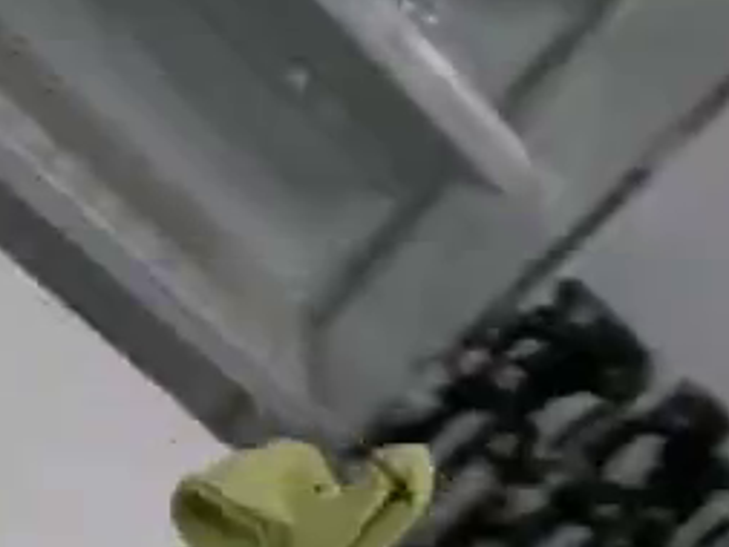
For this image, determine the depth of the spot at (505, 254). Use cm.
Roughly 105.5 centimetres
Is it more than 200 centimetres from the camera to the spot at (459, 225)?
No
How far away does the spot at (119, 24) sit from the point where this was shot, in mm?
Roughly 1307 millimetres
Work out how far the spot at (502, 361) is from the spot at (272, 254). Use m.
Roughly 0.370 metres
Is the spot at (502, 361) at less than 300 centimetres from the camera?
Yes
